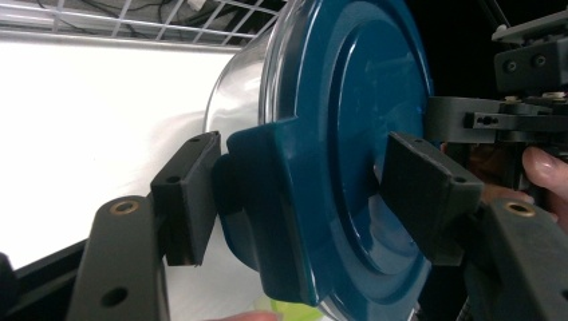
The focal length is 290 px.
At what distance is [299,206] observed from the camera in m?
0.080

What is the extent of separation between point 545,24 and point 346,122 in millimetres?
227

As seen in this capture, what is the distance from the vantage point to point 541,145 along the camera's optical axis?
0.638 ft

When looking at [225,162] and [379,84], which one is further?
[379,84]

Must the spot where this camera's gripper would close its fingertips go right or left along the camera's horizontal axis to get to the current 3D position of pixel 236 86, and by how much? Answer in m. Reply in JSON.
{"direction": "left", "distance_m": 0.026}

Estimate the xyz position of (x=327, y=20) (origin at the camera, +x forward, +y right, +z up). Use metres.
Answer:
(0.092, 0.014, 0.045)

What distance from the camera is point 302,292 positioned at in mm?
83

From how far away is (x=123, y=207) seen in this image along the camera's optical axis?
7.2cm

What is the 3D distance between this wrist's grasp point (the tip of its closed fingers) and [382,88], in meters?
0.049

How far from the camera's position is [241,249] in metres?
0.111

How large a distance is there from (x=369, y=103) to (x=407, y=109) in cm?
6.0

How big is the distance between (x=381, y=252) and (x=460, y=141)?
0.337 feet

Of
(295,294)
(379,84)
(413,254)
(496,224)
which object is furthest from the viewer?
(413,254)

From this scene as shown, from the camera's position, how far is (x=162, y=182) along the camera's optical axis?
0.073 meters

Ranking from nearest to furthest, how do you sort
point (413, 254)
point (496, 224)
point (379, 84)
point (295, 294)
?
1. point (496, 224)
2. point (295, 294)
3. point (379, 84)
4. point (413, 254)

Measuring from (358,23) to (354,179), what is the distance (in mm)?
59

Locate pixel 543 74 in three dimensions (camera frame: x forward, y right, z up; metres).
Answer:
(0.206, 0.185, 0.062)

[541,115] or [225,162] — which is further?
[541,115]

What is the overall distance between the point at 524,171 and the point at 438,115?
0.300ft

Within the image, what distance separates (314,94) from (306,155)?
0.76 inches

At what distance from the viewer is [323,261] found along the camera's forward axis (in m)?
0.087

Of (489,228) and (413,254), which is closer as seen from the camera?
(489,228)

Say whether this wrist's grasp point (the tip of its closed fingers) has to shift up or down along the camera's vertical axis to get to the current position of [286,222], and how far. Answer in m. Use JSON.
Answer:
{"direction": "down", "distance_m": 0.022}

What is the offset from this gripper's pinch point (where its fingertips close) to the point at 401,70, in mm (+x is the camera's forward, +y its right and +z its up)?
(41, 55, 42)

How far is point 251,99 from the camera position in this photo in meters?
0.117

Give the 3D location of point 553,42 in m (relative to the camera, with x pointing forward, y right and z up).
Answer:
(0.198, 0.184, 0.081)

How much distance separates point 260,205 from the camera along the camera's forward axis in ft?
0.275
